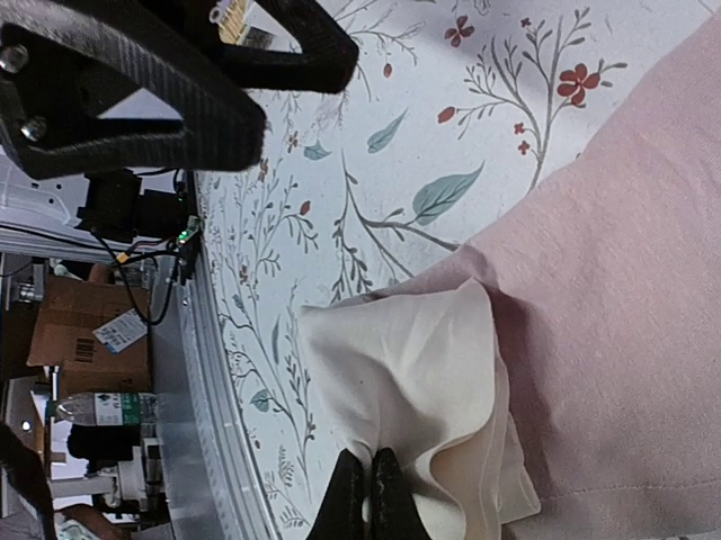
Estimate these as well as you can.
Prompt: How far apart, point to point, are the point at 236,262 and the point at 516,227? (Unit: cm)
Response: 23.9 centimeters

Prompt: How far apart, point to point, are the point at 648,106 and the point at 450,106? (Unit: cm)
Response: 7.0 centimeters

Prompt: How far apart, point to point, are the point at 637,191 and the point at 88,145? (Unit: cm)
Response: 12.5 centimeters

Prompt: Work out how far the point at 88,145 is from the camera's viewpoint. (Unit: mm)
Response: 71 millimeters

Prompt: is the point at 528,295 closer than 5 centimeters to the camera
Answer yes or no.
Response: no

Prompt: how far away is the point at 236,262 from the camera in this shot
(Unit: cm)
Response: 29.0 centimeters

